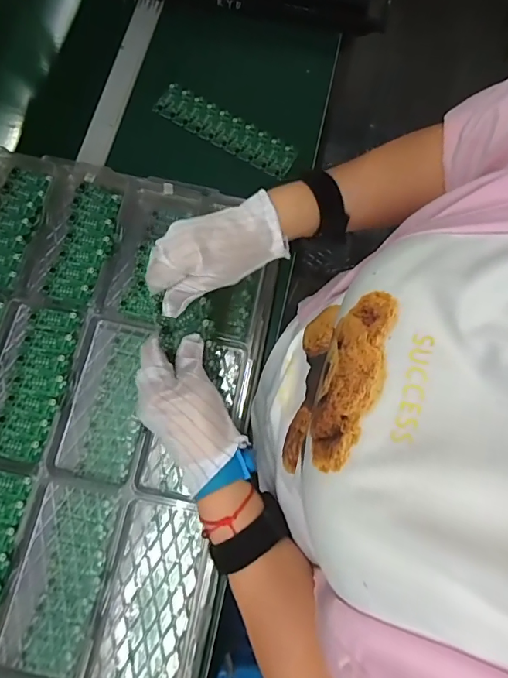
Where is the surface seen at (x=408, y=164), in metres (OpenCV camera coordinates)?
(0.130, -0.151, 0.357)

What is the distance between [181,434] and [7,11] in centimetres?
105.2

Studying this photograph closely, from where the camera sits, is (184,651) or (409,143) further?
(184,651)

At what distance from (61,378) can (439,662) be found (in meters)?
0.439

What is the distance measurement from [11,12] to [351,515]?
117.7 cm

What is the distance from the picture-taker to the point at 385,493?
203 millimetres

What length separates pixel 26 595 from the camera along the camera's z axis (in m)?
0.482

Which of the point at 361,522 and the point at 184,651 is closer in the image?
the point at 361,522

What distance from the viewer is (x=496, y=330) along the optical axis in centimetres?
19.6

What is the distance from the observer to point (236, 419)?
52.0cm

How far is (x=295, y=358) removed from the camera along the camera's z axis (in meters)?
0.356

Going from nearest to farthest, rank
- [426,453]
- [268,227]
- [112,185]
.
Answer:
[426,453] → [268,227] → [112,185]

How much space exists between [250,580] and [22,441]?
30.2cm

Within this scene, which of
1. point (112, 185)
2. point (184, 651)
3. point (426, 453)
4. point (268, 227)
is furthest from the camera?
point (112, 185)

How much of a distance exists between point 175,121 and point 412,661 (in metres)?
0.663

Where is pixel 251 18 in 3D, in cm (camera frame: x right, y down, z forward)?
(-0.5, -52.7, 65.2)

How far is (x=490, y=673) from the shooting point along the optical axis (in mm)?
169

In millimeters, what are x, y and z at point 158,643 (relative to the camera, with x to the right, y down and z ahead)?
(-96, 290, 476)

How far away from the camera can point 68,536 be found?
0.497m

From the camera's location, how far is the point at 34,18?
889 millimetres

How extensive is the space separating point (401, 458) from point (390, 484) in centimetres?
1.2

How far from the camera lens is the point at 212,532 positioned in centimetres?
34.3
